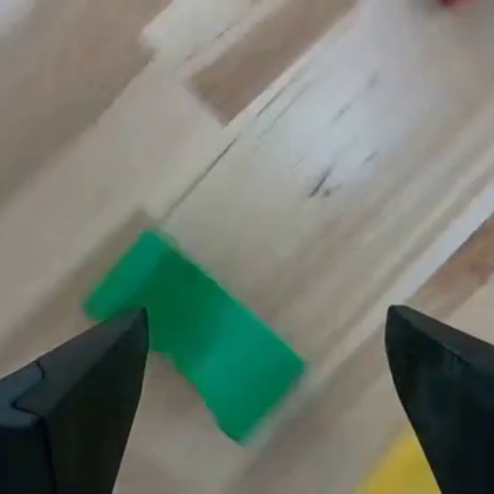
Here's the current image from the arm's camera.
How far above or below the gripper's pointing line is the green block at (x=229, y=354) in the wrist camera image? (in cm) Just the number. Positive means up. -2.4
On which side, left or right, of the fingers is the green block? left
